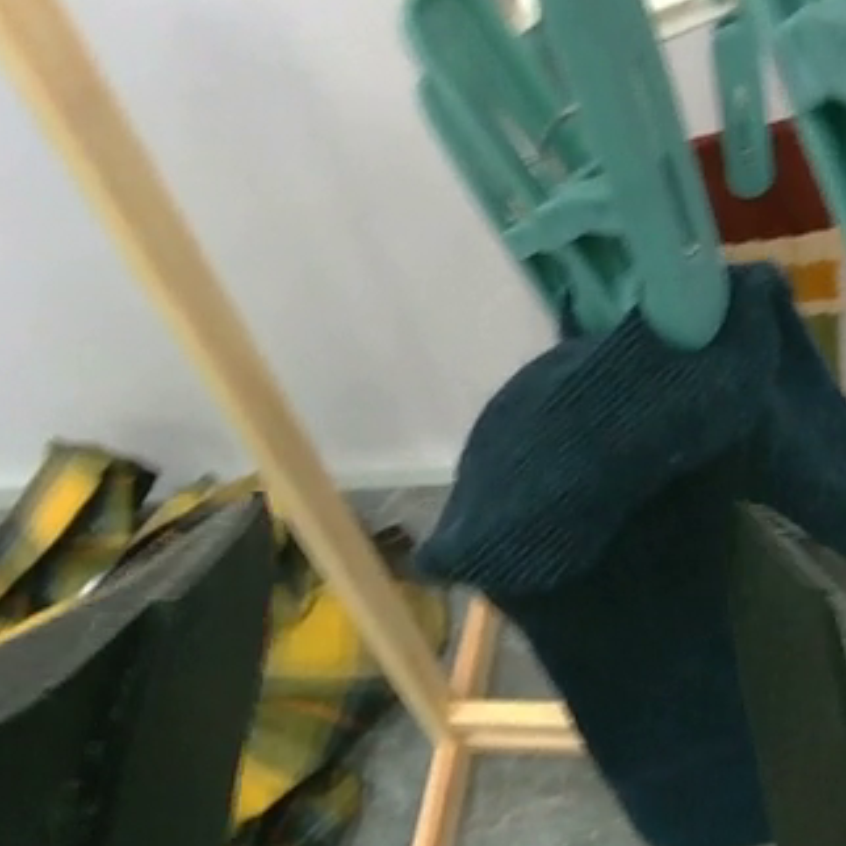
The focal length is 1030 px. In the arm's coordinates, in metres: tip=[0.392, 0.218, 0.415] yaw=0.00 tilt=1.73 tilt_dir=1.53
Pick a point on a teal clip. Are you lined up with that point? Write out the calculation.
Teal clip: pixel (744, 137)
Where the gripper would land if lowered vertically: (497, 531)
Offset right in the image ≈ 0.067 m
Offset up in the image ≈ 0.208 m
Image right, in the arm's axes = (cos(yaw), sin(yaw)) = (cos(0.00), sin(0.00)) = (1.000, 0.000)
Image up, in the arm's axes = (-sin(yaw), cos(yaw)) = (0.000, 1.000)
Move = offset right × image right + offset up × image up = 0.067 × (1.000, 0.000) + 0.208 × (0.000, 1.000) = (0.067, 0.208) m
Target = tip + move = (0.392, 0.218) + (0.067, 0.208) = (0.459, 0.426) m
Length of the move = √(0.067² + 0.208²) = 0.219 m
Lined up (within 0.02 m)? 0.219 ≥ 0.02, so no
